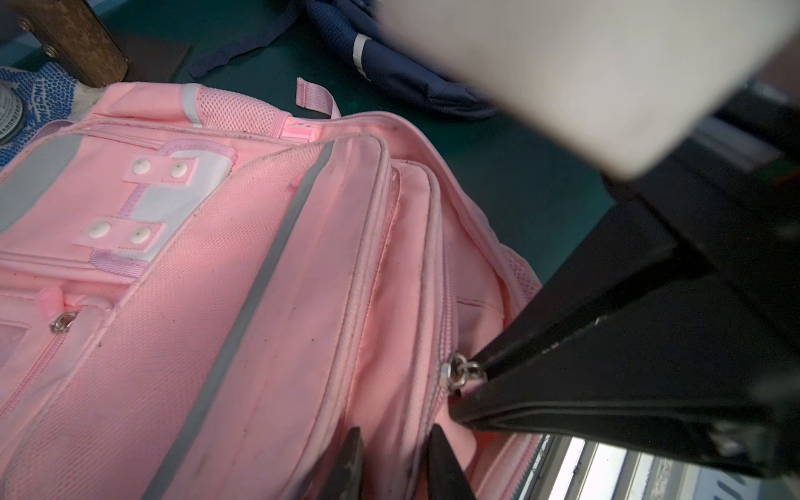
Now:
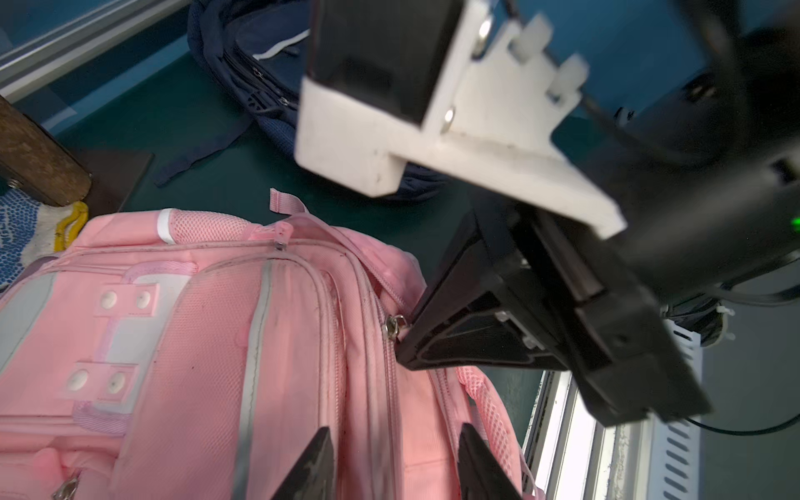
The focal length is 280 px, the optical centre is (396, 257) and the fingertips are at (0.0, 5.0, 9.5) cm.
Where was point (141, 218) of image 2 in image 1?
[164, 90]
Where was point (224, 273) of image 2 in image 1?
[282, 158]
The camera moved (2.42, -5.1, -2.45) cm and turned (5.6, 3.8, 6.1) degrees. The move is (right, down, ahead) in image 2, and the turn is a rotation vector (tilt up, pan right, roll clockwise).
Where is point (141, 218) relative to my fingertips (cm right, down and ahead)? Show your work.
Same point in image 1: (164, 90)
Lens distortion: small
Without the rotation = (164, 90) rotated by (-5.6, -3.8, -6.1) degrees = (128, 143)
Shift in y = 143 - 218 = -75 px
Pixels from centre = 143 - 257 = -114 px
Depth = (focal length * move down - pixels from centre * move ahead) / shift = (280 * (-5.1) - (-114) * (-2.45)) / (-75) = (-1428 - 279.3) / (-75) = -1707.3 / (-75) = 22.8 cm
Right of the camera ~ -20.9 cm
Down from the camera ~ -3.0 cm
Offset = (right, down, depth) - fingertips = (-20.9, -3.0, 22.8) - (0.0, 5.0, 9.5) = (-20.9, -8.0, 13.3) cm
Between the fingers? no
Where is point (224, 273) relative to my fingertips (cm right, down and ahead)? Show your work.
Same point in image 1: (282, 158)
Lens distortion: small
Without the rotation = (282, 158) rotated by (-5.6, -3.8, -6.1) degrees = (255, 199)
Shift in y = 199 - 273 = -74 px
Pixels from centre = 199 - 257 = -58 px
Depth = (focal length * move down - pixels from centre * move ahead) / shift = (280 * (-5.1) - (-58) * (-2.45)) / (-74) = (-1428 - 142.1) / (-74) = -1570.1 / (-74) = 21.2 cm
Right of the camera = (x - centre x) * depth / focal length = (224 - 396) * 21.2 / 280 = -13.0 cm
Down from the camera = (y - centre y) * depth / focal length = (273 - 257) * 21.2 / 280 = 1.2 cm
Offset = (right, down, depth) - fingertips = (-13.0, 1.2, 21.2) - (0.0, 5.0, 9.5) = (-13.0, -3.8, 11.7) cm
Between the fingers? no
